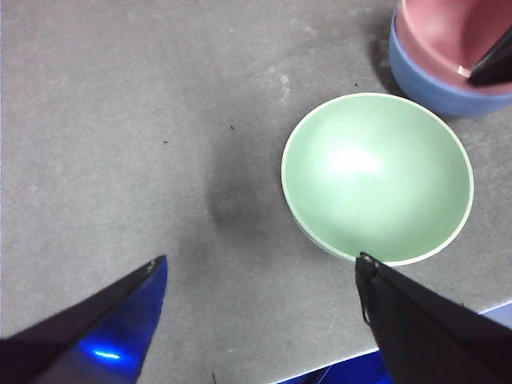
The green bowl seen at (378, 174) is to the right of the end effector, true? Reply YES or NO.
YES

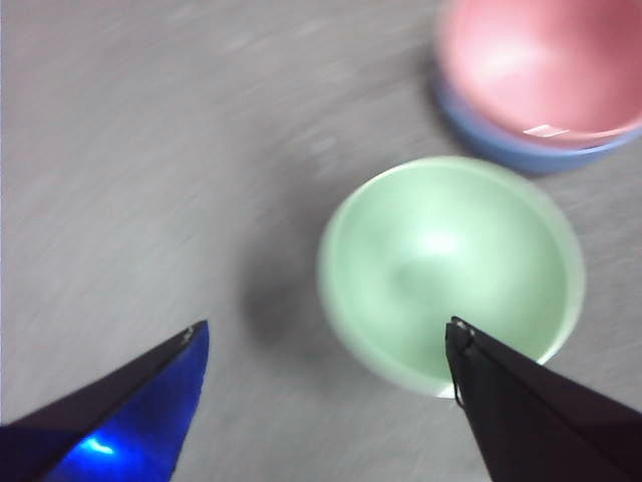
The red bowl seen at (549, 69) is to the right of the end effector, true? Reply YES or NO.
YES

